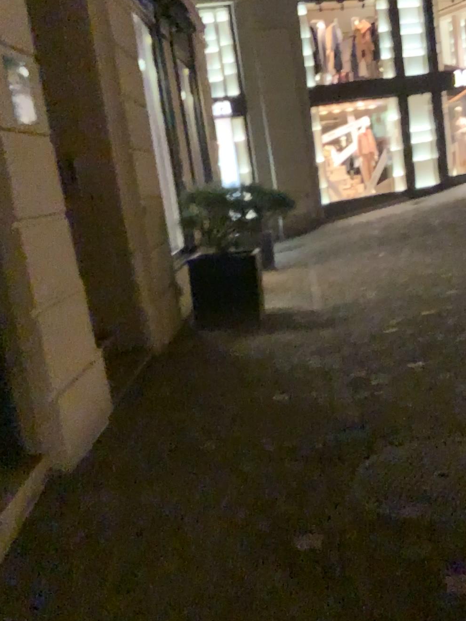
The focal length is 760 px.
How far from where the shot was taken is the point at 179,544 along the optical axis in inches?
101

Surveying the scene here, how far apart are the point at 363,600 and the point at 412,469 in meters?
0.85

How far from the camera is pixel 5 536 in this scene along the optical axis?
271 centimetres

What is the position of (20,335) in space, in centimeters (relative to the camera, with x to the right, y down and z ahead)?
(-91, 11, 328)

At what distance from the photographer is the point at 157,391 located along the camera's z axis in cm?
444

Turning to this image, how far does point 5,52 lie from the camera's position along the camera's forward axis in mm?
3256

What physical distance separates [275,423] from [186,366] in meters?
1.40

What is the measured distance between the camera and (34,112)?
336cm

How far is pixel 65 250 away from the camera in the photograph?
12.4 ft

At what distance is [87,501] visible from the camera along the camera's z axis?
9.75ft

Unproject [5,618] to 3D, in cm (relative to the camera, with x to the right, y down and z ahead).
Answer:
(-66, 89, 225)

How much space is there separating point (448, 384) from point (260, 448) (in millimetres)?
1063

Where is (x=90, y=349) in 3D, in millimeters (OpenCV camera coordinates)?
(-709, 194, 3828)

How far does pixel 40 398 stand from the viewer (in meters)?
3.34

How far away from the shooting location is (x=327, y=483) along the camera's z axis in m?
2.90
